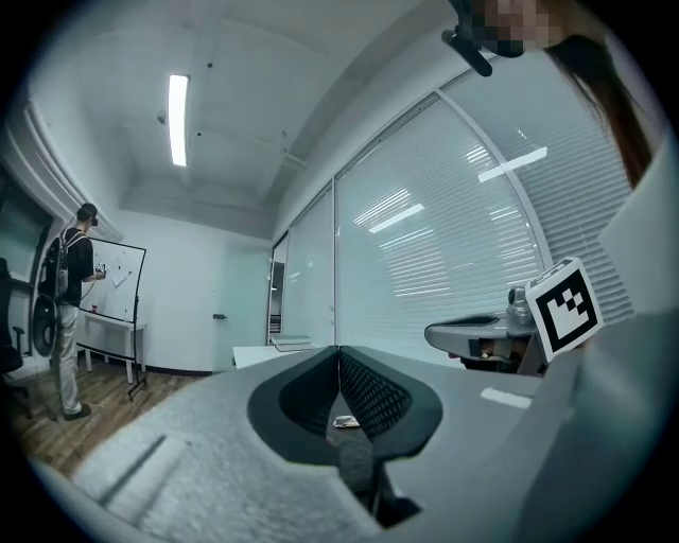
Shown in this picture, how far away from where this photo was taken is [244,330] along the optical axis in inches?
95.64

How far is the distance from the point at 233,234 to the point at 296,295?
6.699ft

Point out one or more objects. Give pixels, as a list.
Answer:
- whiteboard [119, 277]

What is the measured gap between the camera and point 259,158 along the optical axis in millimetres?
2244

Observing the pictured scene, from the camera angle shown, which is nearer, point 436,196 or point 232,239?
point 436,196

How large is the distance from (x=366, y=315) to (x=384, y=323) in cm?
13.3

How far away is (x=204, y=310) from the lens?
2.115 m

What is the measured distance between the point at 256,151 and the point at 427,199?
109.38 inches

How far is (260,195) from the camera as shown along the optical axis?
3.041m

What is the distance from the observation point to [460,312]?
51.1 cm

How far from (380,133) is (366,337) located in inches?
57.35

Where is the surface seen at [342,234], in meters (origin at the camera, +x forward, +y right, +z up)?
(1.210, 0.026, 0.273)

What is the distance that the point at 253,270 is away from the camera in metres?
2.765

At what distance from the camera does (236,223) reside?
275.2cm

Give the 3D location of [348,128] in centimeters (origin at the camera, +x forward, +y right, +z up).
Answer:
(142.1, 10.7, 156.2)

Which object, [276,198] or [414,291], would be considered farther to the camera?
[276,198]

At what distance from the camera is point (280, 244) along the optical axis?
2843mm

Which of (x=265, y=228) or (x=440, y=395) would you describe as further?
(x=265, y=228)
